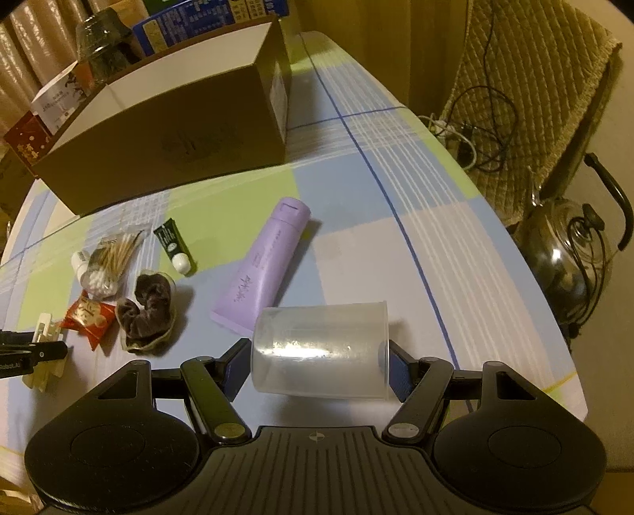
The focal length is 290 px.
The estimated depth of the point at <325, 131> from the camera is 12.5 in.
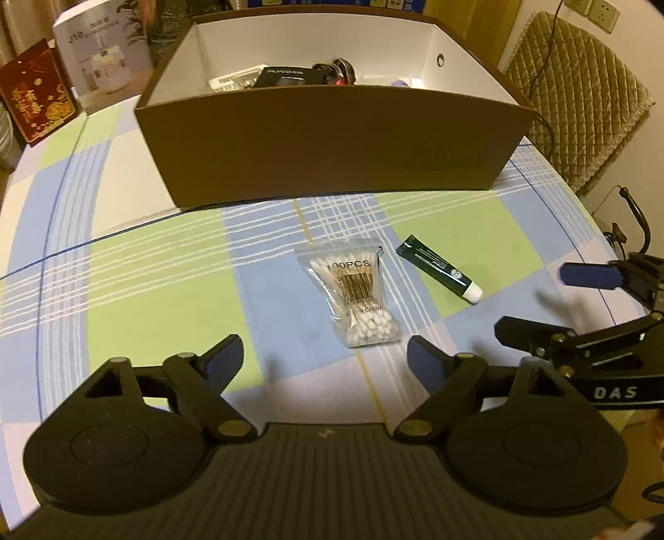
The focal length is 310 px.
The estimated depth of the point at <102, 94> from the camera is 12.9 in.
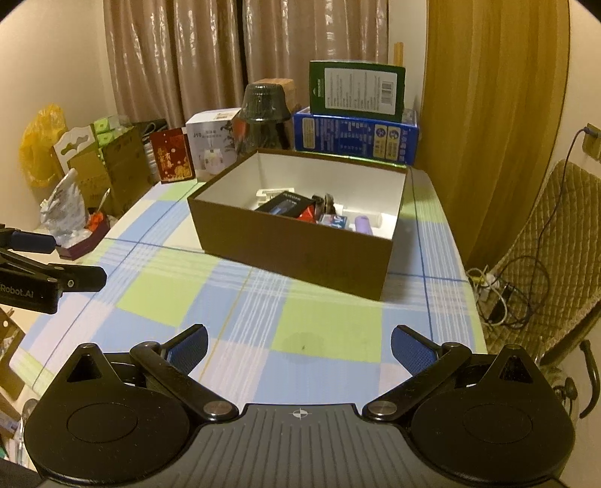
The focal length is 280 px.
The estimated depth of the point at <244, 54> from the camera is 50.2 in.
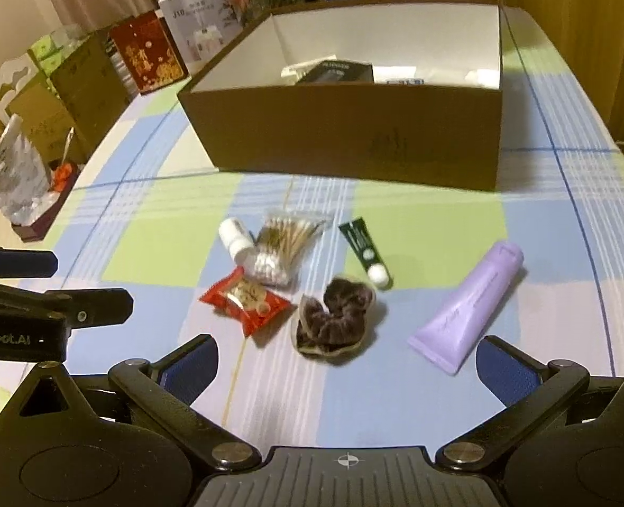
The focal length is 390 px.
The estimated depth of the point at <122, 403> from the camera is 3.1 in.
